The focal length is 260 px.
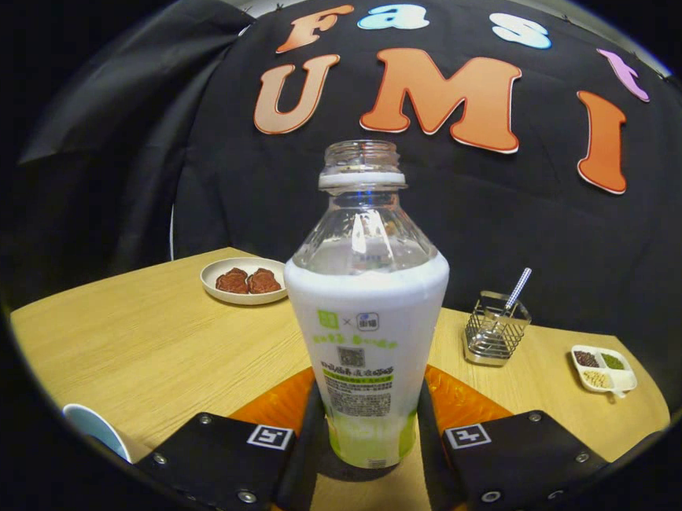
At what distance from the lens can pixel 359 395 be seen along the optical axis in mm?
90

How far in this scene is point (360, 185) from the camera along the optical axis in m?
0.084

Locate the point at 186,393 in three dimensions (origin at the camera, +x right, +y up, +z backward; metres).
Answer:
(-0.170, -0.163, -0.197)

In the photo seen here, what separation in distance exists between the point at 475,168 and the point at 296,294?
1.630 ft

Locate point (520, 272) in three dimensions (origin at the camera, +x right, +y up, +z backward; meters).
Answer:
(0.365, -0.039, -0.437)

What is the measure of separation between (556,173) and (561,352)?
40.1 cm

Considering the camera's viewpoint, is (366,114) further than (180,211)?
No

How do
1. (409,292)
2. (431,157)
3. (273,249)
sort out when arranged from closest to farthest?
(409,292) < (431,157) < (273,249)

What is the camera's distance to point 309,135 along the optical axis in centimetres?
58.5

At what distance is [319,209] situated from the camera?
0.618m

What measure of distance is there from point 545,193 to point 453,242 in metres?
0.235

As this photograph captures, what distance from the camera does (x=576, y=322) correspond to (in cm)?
38.7

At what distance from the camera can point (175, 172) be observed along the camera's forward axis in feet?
2.643

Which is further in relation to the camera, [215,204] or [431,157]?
[215,204]

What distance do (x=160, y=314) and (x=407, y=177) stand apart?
0.543 meters

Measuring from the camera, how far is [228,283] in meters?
0.438

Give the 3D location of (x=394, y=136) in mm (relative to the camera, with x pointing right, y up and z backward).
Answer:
(107, 295, -492)

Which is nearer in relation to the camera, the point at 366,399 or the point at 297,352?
the point at 366,399

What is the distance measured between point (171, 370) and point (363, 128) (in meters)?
0.616

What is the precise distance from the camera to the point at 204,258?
59.7 cm

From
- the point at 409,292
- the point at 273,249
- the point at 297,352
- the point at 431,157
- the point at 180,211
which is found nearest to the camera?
the point at 409,292

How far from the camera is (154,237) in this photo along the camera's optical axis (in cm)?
81.1

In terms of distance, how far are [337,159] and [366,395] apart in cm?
10.5
